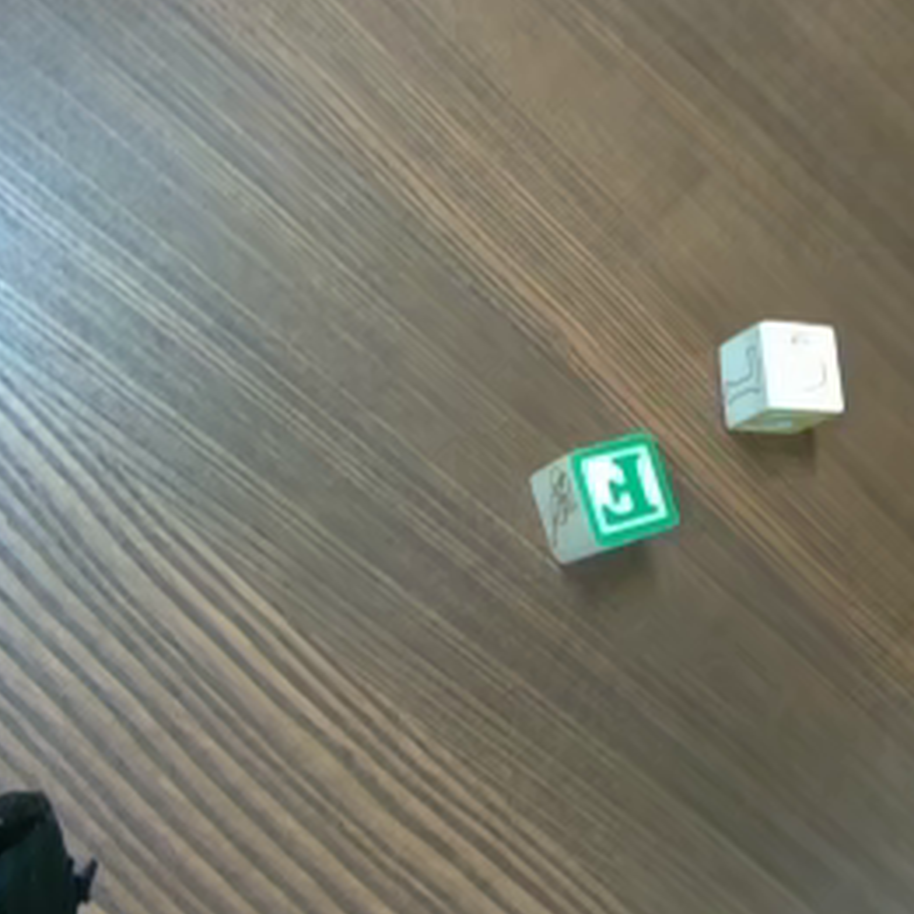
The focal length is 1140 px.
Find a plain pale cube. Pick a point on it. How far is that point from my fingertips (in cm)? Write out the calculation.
Where the fingertips would meet: pixel (613, 853), depth: about 9.5 cm
Plain pale cube: pixel (782, 355), depth: about 37.3 cm
Ahead = object depth - fingertip depth = 37.3 - 9.5 = 27.8 cm
Right of the fingertips: about 5.3 cm
Down from the fingertips: about -6.5 cm
Straight-line distance = sqrt(ahead^2 + right^2 + down^2) = sqrt(27.8^2 + 5.3^2 + (-6.5)^2) = 29.0 cm
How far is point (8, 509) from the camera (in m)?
0.291
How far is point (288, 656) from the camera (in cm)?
31.2
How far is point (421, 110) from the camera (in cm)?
36.9
